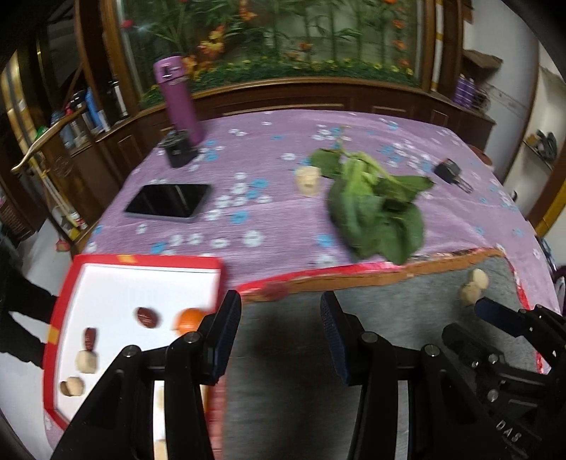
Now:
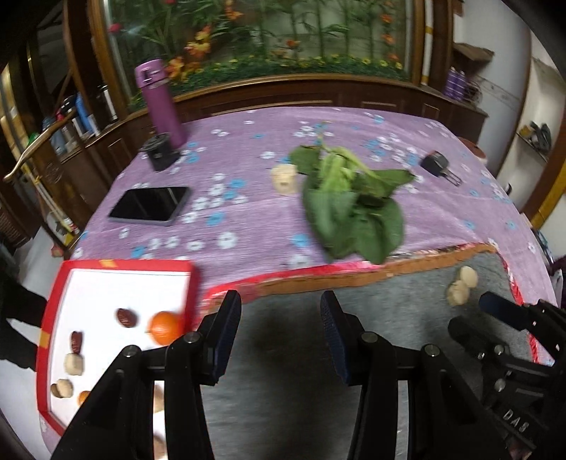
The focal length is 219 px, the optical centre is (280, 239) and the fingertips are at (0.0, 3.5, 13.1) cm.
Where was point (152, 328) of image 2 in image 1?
[180, 325]
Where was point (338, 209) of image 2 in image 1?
[364, 212]
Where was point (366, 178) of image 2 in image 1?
[390, 184]
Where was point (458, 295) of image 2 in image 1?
[471, 295]
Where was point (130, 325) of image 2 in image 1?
[151, 324]
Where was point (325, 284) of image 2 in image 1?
[351, 283]
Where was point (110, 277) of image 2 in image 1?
[129, 273]
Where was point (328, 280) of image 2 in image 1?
[355, 279]
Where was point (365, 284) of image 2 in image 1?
[388, 283]
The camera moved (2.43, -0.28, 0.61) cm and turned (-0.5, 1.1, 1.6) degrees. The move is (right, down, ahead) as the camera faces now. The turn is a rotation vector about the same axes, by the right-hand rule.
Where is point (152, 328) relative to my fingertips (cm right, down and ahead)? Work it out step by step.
In image 1: (180, 325)
Lens distortion: too large to triangulate
Depth by eye ≈ 15.2 cm
Right of the camera ≈ -10.9 cm
Down from the camera ≈ 7.6 cm
Offset = (right, down, depth) − fingertips = (-10.9, 7.6, 15.2) − (0.0, 3.5, 13.1) = (-10.9, 4.1, 2.1) cm
If I closed now, would that point be between the fingertips? no
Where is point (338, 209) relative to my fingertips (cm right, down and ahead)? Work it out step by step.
In image 1: (364, 212)
Lens distortion: too large to triangulate
Depth by eye ≈ 18.4 cm
Right of the camera = (x − centre x) × depth / focal length = (338 − 280) × 18.4 / 219 = 4.9 cm
Down from the camera = (y − centre y) × depth / focal length = (209 − 239) × 18.4 / 219 = -2.5 cm
Offset = (right, down, depth) − fingertips = (4.9, -2.5, 18.4) − (0.0, 3.5, 13.1) = (4.9, -6.0, 5.3) cm
If I closed now, would that point be between the fingertips? no
